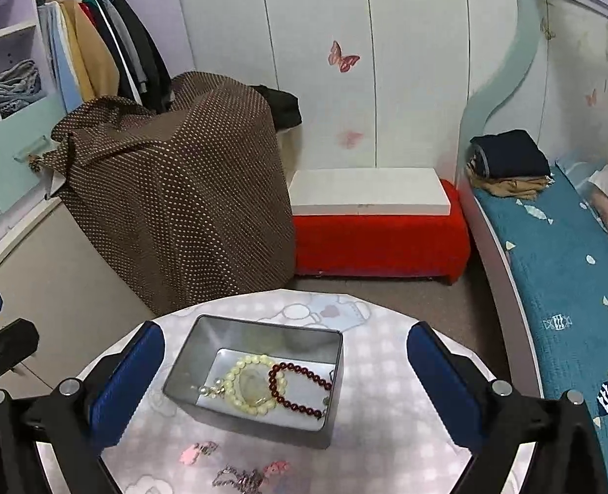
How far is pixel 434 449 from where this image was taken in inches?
8.39

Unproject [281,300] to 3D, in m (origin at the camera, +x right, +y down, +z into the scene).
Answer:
(-0.028, 0.068, 0.380)

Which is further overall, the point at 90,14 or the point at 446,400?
the point at 90,14

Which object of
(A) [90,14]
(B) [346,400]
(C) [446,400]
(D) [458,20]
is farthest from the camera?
(D) [458,20]

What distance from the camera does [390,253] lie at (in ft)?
3.782

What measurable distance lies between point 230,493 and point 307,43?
129.2 cm

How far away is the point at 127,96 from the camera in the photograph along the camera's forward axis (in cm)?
86.5

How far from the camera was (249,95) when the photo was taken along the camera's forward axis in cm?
85.0

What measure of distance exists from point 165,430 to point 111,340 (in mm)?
807

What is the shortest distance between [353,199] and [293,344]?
2.945 feet

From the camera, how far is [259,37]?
0.993m

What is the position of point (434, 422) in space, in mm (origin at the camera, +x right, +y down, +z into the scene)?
(126, 166, 234)

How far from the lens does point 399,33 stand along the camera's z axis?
90.4 centimetres

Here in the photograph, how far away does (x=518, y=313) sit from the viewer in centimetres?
64.5

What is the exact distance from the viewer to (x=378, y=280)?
1296mm

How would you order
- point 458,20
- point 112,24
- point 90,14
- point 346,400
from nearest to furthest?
point 346,400
point 90,14
point 112,24
point 458,20

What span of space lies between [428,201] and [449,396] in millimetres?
1074

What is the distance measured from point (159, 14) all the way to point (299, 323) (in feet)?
4.300

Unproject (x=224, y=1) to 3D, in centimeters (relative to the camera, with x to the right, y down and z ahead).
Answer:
(-29.9, -98.4, 89.0)

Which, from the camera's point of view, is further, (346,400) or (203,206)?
(203,206)

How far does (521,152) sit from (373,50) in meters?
0.687

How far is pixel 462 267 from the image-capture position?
113.9 centimetres

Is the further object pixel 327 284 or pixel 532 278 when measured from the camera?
pixel 327 284
